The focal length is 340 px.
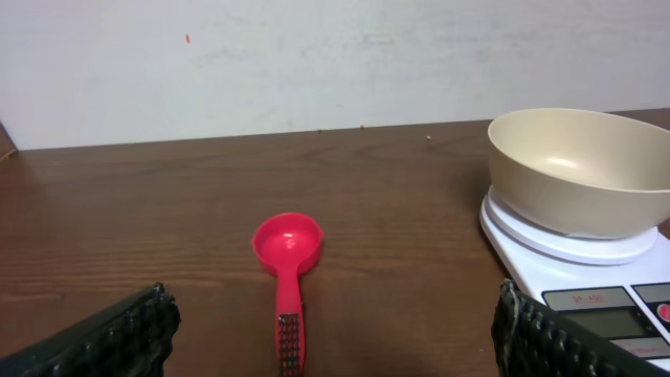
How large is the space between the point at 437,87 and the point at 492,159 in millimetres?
306

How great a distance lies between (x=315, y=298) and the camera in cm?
29.6

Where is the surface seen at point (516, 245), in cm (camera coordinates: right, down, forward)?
(16.2, 5.1, 30.7)

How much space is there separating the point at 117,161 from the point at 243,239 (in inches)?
12.72

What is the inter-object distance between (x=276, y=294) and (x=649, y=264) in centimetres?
31.7

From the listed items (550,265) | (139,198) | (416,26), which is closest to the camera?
(550,265)

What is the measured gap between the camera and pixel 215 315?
286mm

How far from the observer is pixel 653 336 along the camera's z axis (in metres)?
0.23

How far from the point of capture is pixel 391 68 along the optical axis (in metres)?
0.56

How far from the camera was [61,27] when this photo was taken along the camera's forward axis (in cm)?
50.3

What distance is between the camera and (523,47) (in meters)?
0.55

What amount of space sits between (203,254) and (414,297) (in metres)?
0.21

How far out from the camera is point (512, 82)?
1.911ft

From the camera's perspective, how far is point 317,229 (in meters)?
0.33

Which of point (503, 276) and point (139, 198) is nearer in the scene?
point (503, 276)

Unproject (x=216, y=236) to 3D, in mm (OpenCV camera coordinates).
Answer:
(-135, 52, 375)

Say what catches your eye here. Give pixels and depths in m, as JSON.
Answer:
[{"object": "white scale", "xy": [618, 274], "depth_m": 0.275}, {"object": "cream-white bowl", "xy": [576, 171], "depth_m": 0.368}, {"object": "white wall", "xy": [313, 52], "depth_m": 0.538}, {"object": "red scoop", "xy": [287, 274], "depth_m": 0.298}]

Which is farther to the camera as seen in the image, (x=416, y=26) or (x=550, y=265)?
(x=416, y=26)
